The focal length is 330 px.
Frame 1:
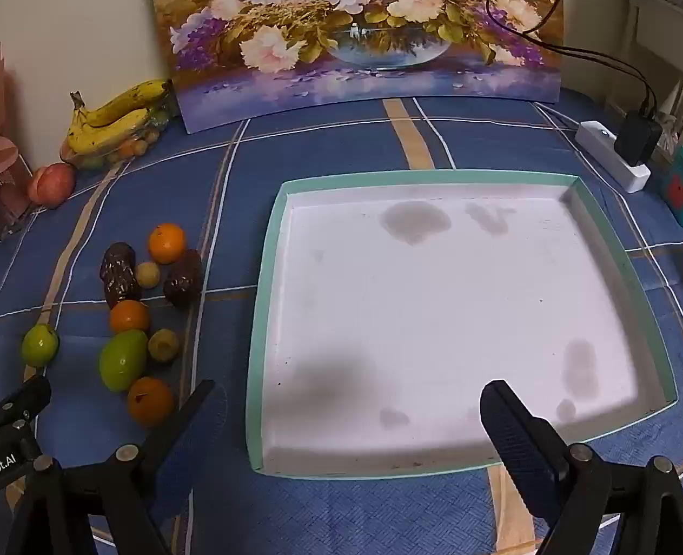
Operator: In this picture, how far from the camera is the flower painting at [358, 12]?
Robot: I'd say 0.330 m.
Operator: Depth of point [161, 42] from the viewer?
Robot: It's 0.328 m away.
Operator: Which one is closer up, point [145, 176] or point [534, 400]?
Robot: The nearer one is point [534, 400].
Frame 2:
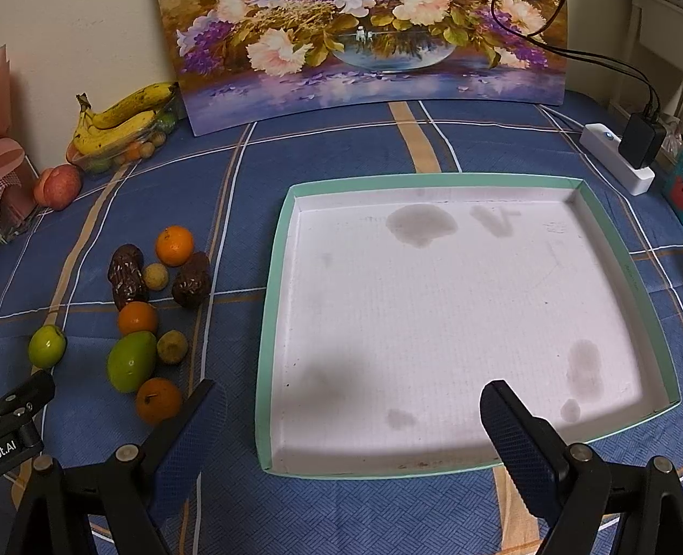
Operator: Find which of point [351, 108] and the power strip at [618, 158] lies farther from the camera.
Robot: Point [351, 108] is further away.
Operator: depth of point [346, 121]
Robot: I'd estimate 0.394 m.
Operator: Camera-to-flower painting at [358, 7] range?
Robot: That's 0.326 m.
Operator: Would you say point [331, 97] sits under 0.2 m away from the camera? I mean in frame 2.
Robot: No
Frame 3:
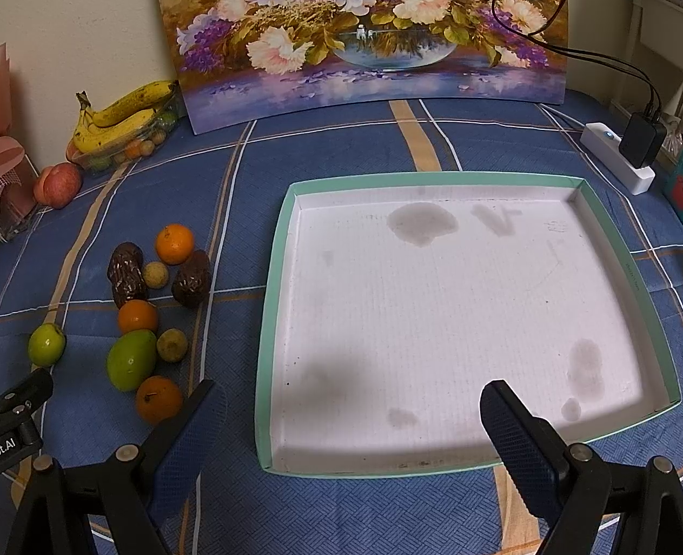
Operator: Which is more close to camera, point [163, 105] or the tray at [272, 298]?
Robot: The tray at [272, 298] is the nearer one.
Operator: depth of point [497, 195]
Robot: 0.283 m from the camera.
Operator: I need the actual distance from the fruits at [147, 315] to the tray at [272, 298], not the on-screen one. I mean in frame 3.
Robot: The distance is about 0.110 m.
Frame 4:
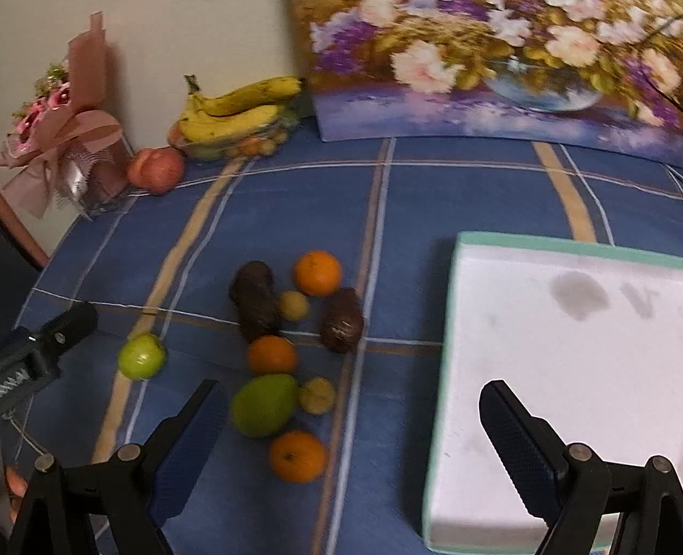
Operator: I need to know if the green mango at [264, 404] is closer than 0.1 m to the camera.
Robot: No
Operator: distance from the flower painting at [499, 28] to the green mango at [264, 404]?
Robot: It's about 0.458 m.
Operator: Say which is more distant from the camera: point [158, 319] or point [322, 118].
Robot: point [322, 118]
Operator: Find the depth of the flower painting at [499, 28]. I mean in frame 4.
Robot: The depth is 0.281 m.
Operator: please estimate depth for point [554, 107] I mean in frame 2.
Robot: Point [554, 107] sits about 0.402 m away.
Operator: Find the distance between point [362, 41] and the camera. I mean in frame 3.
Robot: About 0.360 m from the camera.
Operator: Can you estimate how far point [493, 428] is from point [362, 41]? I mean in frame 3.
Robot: It's about 0.453 m.
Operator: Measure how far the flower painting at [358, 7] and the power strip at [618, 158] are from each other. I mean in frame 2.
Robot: My estimate is 0.382 m.
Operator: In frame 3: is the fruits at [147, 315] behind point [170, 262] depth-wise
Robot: No
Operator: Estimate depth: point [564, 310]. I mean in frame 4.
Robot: Estimated at 0.221 m.
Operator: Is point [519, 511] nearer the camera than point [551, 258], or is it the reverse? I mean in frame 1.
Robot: Point [519, 511] is closer to the camera.
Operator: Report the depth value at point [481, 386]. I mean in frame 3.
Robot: Roughly 0.193 m.
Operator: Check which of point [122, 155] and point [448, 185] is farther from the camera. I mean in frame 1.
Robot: Point [122, 155] is deeper.
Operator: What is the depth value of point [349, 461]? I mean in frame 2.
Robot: 0.179 m.
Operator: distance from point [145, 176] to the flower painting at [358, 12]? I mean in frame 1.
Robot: About 0.357 m apart.
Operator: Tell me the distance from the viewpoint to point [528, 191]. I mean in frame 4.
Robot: 0.303 m or so.
